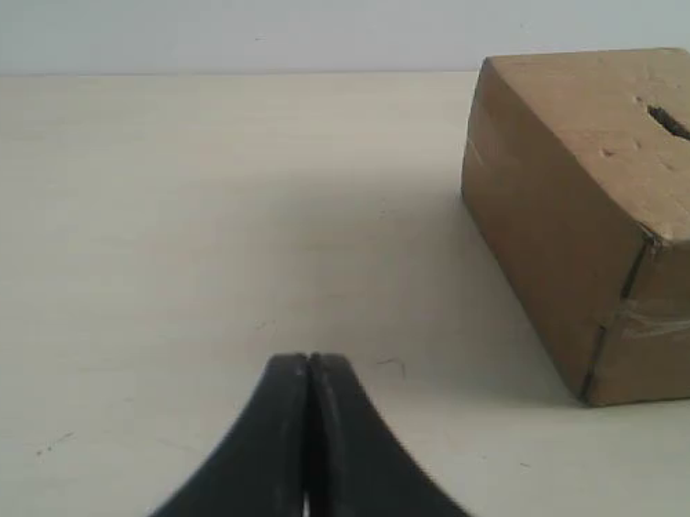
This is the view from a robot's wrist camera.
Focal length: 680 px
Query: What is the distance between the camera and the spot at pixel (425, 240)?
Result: Roughly 0.445 m
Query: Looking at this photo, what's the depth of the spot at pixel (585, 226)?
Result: Roughly 0.316 m
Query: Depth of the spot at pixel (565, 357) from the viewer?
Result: Roughly 0.349 m
